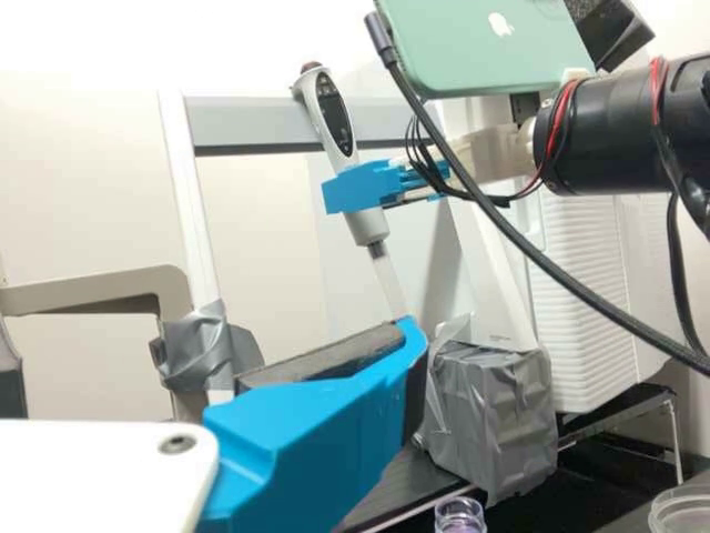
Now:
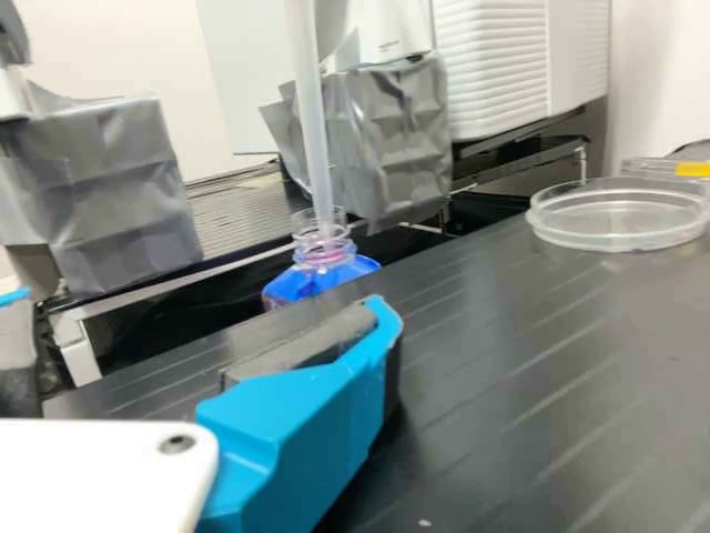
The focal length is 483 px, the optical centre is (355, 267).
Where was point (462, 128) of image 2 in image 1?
[564, 402]
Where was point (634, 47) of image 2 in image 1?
[706, 307]
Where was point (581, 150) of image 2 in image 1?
[669, 402]
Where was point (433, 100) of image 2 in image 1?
[539, 383]
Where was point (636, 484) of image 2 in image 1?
out of view
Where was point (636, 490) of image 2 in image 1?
out of view
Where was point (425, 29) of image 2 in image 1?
[531, 329]
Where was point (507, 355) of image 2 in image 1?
out of view
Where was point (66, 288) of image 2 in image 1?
out of view
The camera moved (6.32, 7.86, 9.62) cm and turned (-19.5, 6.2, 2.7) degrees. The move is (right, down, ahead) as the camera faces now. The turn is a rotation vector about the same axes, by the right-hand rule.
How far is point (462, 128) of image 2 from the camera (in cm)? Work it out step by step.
In image 1: (564, 402)
Lens distortion: small
With the camera's turn undone = (564, 402) rotated by (19.5, -6.2, -2.7) degrees = (501, 224)
Disparity in y = 224 - 128 = 96 px
Pixels from centre = 224 - 267 = -43 px
Depth = (focal length · move down - pixels from centre · move ahead) / disparity = (483 · 7.86 - (-43) · 9.62) / 96 = (3796.38 - (-413.66)) / 96 = 4210.04 / 96 = 43.9 cm
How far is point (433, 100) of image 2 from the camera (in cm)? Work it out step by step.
In image 1: (539, 383)
Lens distortion: small
With the camera's turn undone = (539, 383) rotated by (19.5, -6.2, -2.7) degrees = (479, 208)
Disparity in y = 208 - 100 = 108 px
Pixels from centre = 208 - 267 = -59 px
Depth = (focal length · move down - pixels from centre · move ahead) / disparity = (483 · 7.86 - (-59) · 9.62) / 108 = (3796.38 - (-567.58)) / 108 = 4363.96 / 108 = 40.4 cm
